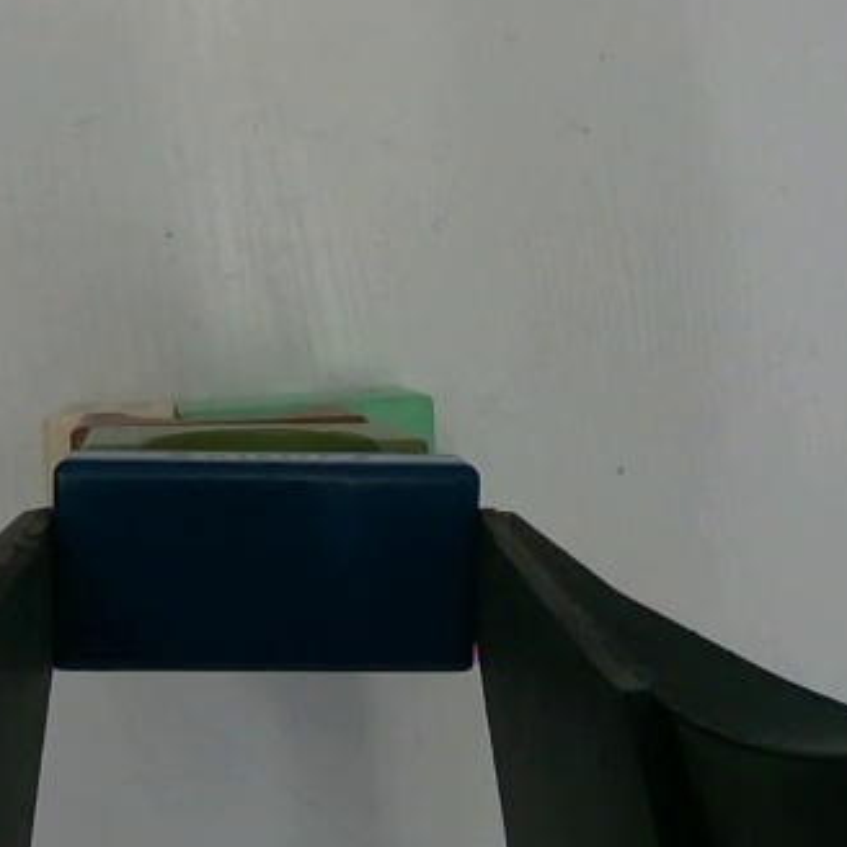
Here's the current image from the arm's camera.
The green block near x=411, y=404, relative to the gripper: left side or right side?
Right

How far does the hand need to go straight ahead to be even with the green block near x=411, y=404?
~6.6 centimetres

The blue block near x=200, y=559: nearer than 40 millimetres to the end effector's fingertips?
Yes

